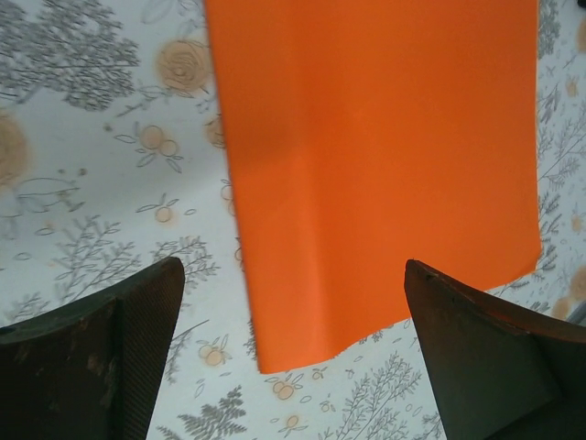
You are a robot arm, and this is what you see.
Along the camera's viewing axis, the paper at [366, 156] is 24.7 cm out.
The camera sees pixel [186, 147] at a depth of 20.0 cm.
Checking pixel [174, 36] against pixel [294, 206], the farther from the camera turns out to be pixel [294, 206].
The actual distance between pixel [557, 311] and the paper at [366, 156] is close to 28.2 cm.
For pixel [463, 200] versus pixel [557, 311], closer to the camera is pixel [463, 200].
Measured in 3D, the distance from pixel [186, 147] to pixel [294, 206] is 7.4 cm.
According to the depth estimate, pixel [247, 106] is 20.9 cm from the camera.
